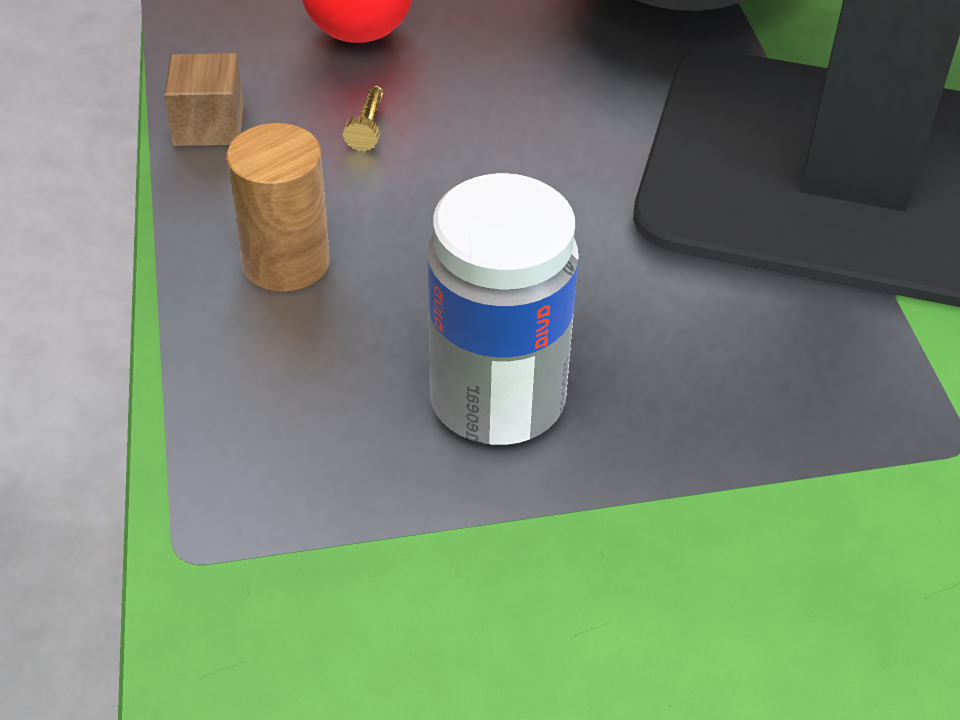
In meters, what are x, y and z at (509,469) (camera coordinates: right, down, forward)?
(0.013, 0.049, 0.656)

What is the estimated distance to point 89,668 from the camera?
1.589 meters

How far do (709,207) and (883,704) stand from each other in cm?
28.5

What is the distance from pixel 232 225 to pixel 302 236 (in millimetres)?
71

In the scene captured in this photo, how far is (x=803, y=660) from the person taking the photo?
0.593 meters

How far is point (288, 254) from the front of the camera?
28.00 inches

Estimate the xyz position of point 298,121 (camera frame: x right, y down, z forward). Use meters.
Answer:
(-0.102, -0.134, 0.821)

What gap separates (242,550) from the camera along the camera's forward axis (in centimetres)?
62.4

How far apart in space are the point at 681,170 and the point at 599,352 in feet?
0.439

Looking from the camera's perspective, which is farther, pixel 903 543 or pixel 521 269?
pixel 903 543

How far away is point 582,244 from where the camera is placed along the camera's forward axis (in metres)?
0.756

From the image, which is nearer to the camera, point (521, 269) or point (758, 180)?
point (521, 269)

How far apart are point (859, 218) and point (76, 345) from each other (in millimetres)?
1361

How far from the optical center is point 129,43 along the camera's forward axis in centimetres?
235.9

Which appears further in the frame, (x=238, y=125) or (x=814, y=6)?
(x=814, y=6)

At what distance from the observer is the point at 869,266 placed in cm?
73.4

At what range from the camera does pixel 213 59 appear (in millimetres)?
799
